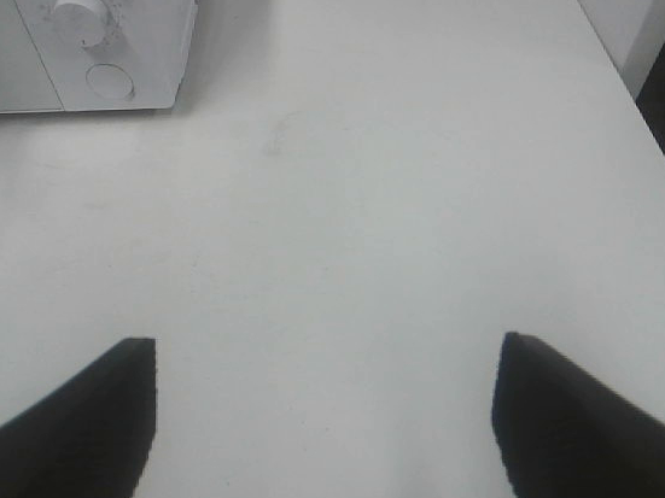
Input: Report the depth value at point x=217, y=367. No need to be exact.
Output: I'd estimate 38cm.
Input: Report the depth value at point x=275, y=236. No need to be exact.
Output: I'd estimate 45cm.
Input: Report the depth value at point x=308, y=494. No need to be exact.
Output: I'd estimate 34cm.
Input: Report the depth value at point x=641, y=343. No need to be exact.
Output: I'd estimate 39cm.
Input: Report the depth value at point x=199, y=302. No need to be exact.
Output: I'd estimate 41cm.
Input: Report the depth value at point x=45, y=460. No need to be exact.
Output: I'd estimate 8cm.
